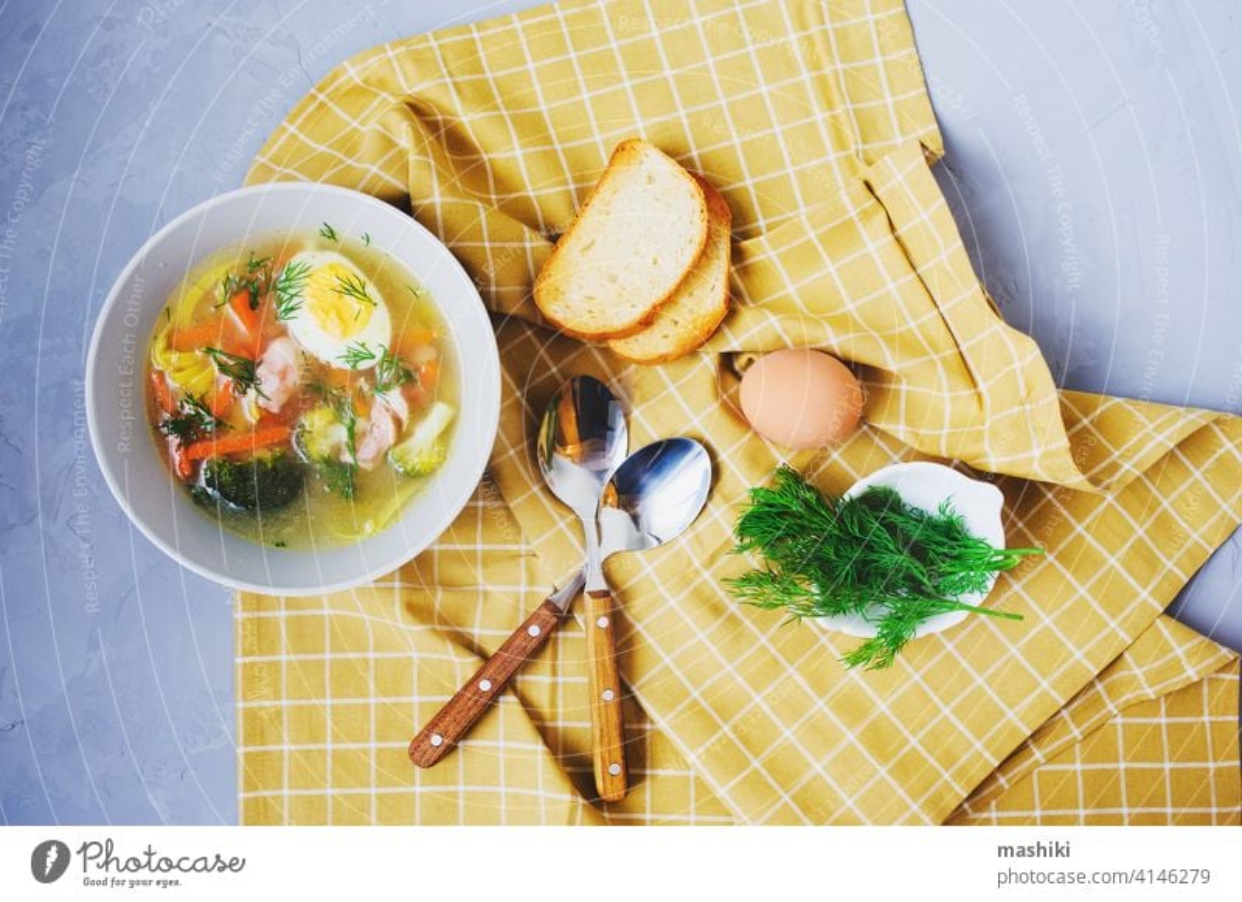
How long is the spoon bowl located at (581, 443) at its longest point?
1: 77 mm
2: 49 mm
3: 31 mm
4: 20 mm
1: 77 mm
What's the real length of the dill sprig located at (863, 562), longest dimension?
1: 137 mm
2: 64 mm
1: 137 mm
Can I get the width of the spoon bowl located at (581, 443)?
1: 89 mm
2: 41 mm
2: 41 mm
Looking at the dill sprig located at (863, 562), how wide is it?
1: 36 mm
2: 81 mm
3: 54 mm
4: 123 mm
2: 81 mm
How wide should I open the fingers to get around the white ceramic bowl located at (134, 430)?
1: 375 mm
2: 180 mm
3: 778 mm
2: 180 mm
